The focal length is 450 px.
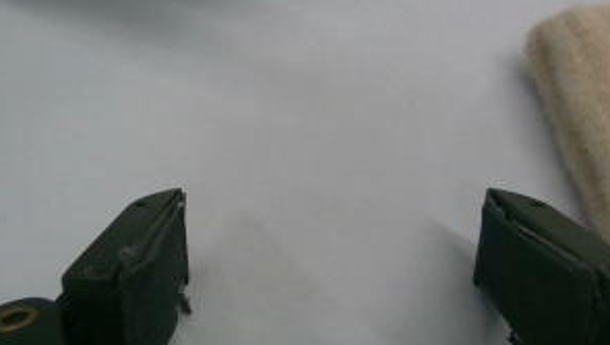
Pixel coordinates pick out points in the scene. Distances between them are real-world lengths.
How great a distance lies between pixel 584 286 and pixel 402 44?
0.103 m

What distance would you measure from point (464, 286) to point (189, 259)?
6.7cm

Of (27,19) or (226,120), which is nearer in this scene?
(226,120)

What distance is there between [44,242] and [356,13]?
0.119 metres

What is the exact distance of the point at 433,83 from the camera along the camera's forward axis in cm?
14.0

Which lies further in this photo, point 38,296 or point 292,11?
point 292,11

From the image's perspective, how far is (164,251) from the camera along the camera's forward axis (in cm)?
7.5

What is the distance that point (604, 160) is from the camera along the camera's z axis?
10.9 centimetres

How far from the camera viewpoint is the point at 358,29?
0.152 m

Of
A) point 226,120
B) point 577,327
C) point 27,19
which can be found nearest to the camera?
point 577,327

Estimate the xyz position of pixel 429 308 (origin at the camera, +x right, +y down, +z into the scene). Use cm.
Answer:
(2.9, 3.2, 10.4)

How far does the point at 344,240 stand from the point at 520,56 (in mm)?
87

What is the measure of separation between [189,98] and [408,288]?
0.273ft

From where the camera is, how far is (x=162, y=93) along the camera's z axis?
0.449 feet

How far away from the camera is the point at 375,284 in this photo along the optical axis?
10.7 cm

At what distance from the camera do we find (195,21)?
0.504ft

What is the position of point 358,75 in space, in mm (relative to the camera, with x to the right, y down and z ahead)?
(17, -30, 142)

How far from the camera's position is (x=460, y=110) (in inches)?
5.31

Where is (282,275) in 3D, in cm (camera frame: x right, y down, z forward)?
(-0.6, 2.5, 10.8)

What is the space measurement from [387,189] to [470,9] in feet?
0.261

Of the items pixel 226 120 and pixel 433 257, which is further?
pixel 226 120

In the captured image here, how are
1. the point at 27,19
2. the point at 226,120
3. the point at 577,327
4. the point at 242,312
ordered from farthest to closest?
the point at 27,19
the point at 226,120
the point at 242,312
the point at 577,327

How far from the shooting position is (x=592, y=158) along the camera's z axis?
11.3 cm
